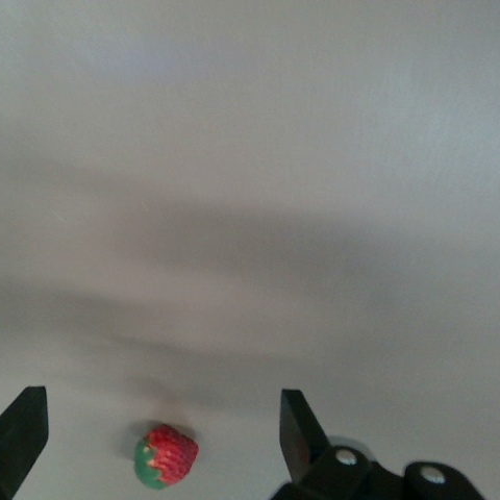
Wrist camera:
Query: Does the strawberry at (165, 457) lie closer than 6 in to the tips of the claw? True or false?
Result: true
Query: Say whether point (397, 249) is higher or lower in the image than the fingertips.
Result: higher
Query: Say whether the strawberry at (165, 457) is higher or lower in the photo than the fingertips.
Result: lower
